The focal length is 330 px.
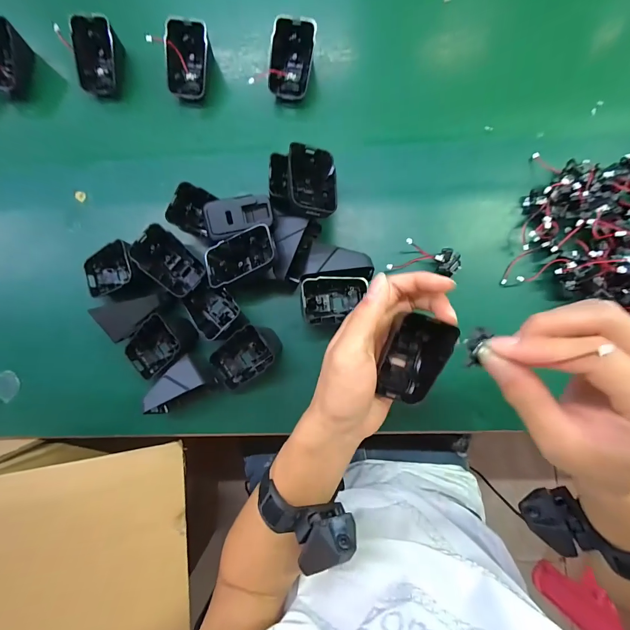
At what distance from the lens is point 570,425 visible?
174 mm

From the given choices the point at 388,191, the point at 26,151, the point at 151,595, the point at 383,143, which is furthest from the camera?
the point at 388,191

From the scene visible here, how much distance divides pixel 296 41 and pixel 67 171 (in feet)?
1.112

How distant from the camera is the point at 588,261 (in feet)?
0.978

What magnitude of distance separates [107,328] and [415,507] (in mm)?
376

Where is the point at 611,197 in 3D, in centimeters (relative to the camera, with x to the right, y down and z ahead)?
(26.1, -10.3, 28.6)

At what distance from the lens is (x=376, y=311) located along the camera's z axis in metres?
0.210

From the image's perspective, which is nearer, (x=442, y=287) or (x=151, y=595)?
(x=442, y=287)

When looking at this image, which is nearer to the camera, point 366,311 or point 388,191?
point 366,311

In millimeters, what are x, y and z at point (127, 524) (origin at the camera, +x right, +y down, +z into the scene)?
(-184, 206, 321)

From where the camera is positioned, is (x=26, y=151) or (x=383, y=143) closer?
(x=26, y=151)

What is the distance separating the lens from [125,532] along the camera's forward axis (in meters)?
0.321

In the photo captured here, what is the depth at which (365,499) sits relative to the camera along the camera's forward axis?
37.1cm

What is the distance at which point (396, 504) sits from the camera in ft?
1.192

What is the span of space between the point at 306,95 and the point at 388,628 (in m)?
0.498

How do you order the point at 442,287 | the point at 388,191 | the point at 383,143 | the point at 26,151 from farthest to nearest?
the point at 388,191, the point at 383,143, the point at 26,151, the point at 442,287

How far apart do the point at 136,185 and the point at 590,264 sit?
56.5cm

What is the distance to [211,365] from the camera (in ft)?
1.077

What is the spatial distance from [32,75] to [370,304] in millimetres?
478

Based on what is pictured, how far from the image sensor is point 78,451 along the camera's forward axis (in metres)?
0.386

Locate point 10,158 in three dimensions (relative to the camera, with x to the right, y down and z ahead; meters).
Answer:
(-0.379, -0.194, 0.405)

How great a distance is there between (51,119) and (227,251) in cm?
32.2

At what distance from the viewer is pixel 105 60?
36.4 centimetres
